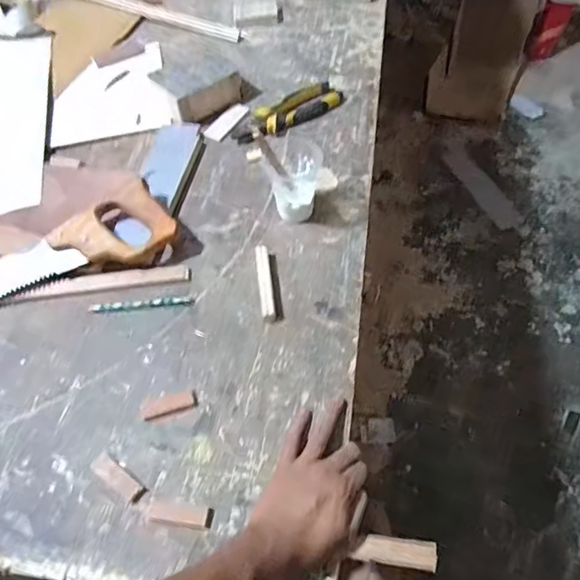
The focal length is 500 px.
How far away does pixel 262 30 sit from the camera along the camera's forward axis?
0.882 m

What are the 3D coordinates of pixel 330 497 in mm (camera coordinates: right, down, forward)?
(35, 182, 436)

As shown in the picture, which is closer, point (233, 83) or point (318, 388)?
point (318, 388)

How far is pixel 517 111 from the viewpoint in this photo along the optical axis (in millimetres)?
1926

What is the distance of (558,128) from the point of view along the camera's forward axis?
1878mm

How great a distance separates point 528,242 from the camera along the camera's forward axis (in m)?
1.607

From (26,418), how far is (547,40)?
223.0cm

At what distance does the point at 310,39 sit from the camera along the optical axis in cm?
87.1

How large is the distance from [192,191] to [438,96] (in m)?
1.561

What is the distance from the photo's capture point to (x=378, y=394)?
1.352m

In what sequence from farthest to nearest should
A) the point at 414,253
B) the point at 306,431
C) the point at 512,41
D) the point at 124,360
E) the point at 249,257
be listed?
1. the point at 512,41
2. the point at 414,253
3. the point at 249,257
4. the point at 124,360
5. the point at 306,431

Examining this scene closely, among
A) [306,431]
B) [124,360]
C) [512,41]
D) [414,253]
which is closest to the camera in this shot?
[306,431]

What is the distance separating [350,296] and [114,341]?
0.280 m

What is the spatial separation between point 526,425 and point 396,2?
6.024 ft

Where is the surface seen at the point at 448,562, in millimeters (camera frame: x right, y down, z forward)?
(362, 623, 1137)

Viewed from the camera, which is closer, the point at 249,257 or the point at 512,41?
the point at 249,257

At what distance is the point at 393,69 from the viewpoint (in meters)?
1.998

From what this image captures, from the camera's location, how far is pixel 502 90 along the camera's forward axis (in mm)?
1943

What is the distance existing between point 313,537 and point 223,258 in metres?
0.342

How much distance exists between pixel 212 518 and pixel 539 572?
100.3 cm

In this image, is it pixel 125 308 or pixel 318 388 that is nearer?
pixel 318 388

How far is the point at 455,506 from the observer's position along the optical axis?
1193 mm

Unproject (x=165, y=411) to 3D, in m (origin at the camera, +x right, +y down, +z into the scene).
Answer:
(-0.132, 0.129, 0.527)
